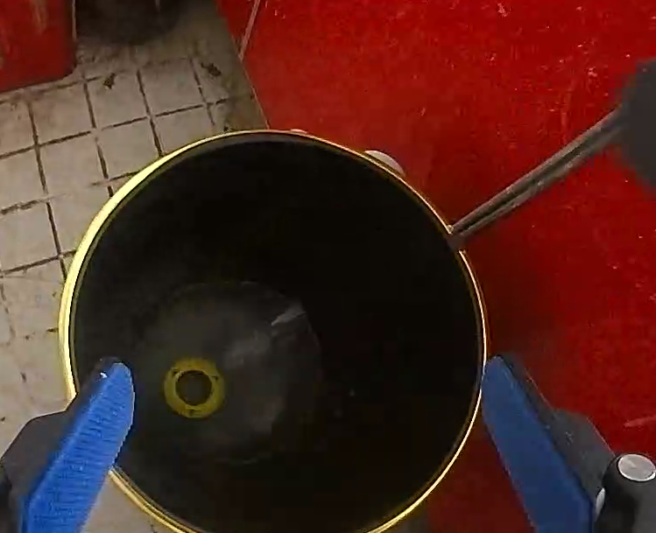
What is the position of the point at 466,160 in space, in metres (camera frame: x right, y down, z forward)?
(0.105, -0.079, 0.390)

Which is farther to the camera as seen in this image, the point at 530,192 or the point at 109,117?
the point at 109,117

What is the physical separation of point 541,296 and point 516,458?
29.2 cm

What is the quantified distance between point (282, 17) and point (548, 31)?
39.2cm

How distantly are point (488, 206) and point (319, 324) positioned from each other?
0.607 ft

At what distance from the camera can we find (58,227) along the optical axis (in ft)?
2.40

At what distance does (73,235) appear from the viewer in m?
0.73

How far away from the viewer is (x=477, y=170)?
0.38 m

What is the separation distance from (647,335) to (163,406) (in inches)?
14.94

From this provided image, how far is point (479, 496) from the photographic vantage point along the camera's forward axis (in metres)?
0.53

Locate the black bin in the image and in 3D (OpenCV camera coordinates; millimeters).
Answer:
(387, 258), at (42, -5, 379)

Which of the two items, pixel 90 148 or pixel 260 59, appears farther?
pixel 90 148

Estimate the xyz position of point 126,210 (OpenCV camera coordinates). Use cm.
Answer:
(-11.3, -3.1, 28.7)

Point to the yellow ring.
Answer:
[193,388]

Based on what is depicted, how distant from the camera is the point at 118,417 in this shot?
10.1 centimetres

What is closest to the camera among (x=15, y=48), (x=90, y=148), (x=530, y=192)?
(x=530, y=192)

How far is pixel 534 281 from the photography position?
36.2 centimetres

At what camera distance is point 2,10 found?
58.1 cm

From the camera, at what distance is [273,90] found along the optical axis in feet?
2.23
